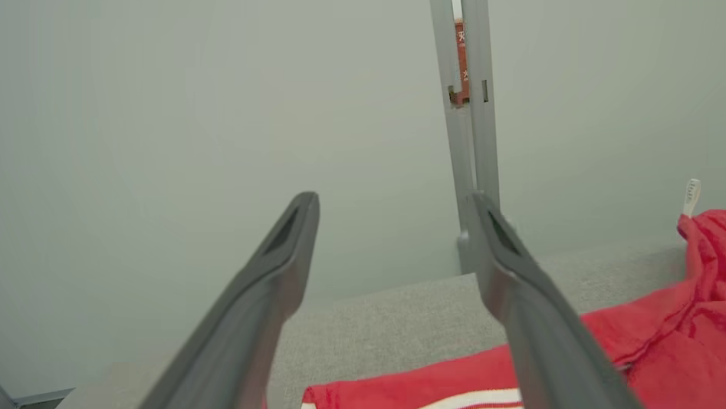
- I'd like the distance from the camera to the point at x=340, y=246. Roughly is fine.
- 67 centimeters
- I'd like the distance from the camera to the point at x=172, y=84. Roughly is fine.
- 55 centimeters
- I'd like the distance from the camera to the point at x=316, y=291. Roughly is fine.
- 70 centimeters
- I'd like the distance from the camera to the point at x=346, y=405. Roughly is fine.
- 24 centimeters
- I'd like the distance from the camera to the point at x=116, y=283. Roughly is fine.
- 69 centimeters
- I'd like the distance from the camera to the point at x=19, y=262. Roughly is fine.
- 67 centimeters
